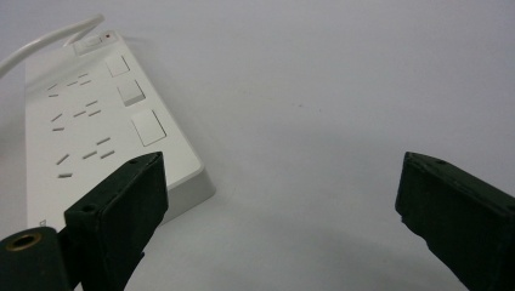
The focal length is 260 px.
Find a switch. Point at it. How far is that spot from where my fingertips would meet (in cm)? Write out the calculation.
Where the fingertips would meet: pixel (277, 165), depth: about 11.2 cm
Switch: pixel (145, 121), depth: about 16.2 cm
Forward = object depth - fingertip depth = 16.2 - 11.2 = 5.0 cm
Right of the fingertips: about -7.8 cm
Down from the fingertips: about -2.3 cm
Total distance = sqrt(forward^2 + right^2 + down^2) = sqrt(5.0^2 + (-7.8)^2 + (-2.3)^2) = 9.5 cm
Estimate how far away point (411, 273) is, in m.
0.114
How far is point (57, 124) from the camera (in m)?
0.171
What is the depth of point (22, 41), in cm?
32.0
